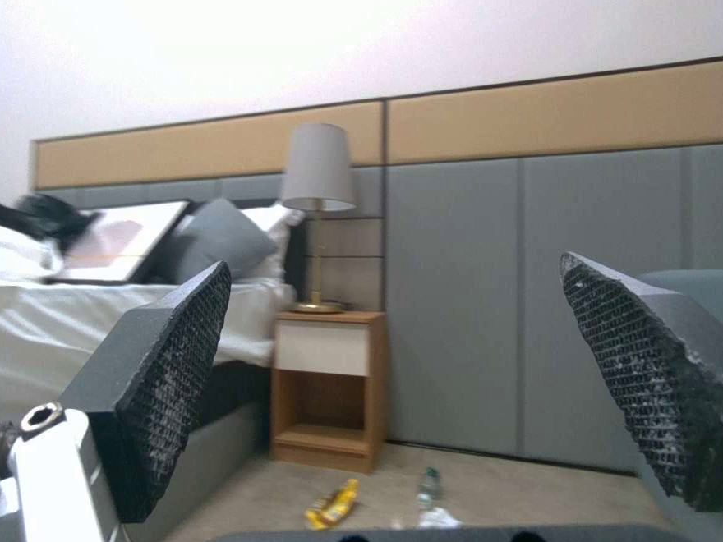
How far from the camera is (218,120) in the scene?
2027 millimetres

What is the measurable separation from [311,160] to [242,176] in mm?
603

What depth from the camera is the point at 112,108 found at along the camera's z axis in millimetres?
2217

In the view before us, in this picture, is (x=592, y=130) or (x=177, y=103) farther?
(x=177, y=103)

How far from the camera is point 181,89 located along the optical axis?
2.104 metres

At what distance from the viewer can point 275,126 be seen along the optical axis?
1.948 meters

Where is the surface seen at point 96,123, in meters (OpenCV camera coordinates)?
(-1.504, -0.629, 2.240)

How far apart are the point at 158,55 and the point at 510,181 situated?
6.226 feet

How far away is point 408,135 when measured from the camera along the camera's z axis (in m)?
1.673

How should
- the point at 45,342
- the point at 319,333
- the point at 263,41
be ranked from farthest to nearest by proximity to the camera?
the point at 263,41, the point at 319,333, the point at 45,342

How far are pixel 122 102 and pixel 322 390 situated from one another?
5.465 ft

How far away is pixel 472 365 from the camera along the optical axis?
150.0 cm

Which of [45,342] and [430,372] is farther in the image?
[430,372]

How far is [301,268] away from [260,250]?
29.3 cm

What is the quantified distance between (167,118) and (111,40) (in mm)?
548

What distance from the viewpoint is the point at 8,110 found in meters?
2.414

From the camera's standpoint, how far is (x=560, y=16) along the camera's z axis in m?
1.601

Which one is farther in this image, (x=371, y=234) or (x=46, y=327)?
(x=371, y=234)

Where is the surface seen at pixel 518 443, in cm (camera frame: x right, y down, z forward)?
(56.8, 46.8, 144.8)

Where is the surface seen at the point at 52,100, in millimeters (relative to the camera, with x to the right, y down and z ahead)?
(-1830, -758, 2329)

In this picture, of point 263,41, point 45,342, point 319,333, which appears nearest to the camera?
point 45,342

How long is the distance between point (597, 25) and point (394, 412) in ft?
4.628

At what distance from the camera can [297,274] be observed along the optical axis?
177.3 cm
